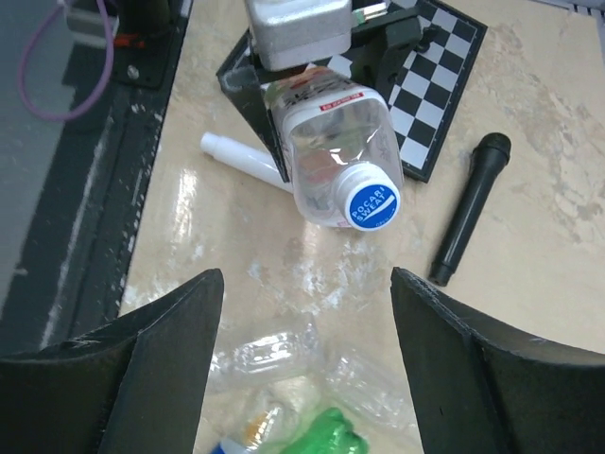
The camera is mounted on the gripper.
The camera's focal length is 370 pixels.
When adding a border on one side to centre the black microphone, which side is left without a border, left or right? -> Left.
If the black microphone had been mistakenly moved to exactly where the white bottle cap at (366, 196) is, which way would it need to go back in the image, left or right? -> Right.
